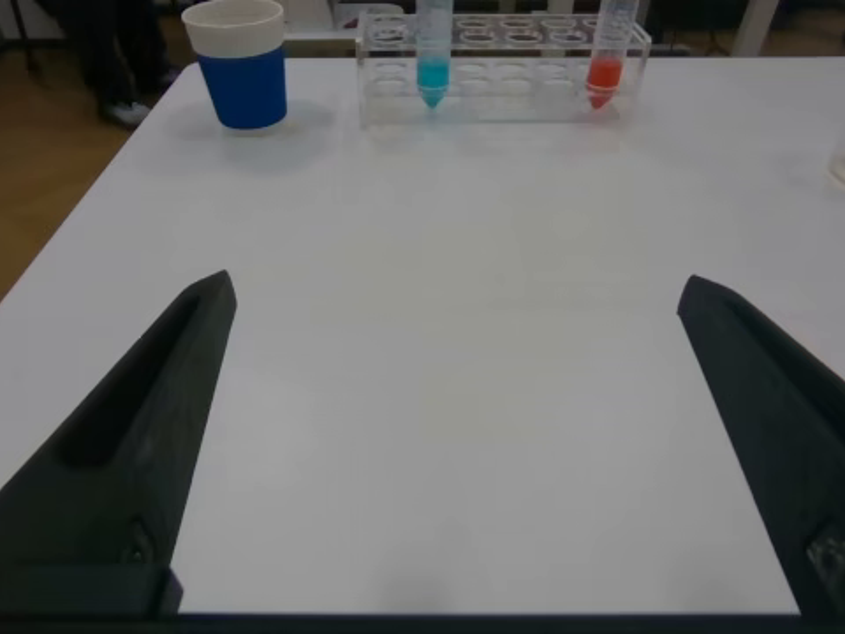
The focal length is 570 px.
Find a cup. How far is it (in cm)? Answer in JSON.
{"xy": [236, 27], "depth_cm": 41.2}
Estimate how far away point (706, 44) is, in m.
2.766
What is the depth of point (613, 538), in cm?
23.0
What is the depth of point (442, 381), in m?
0.290
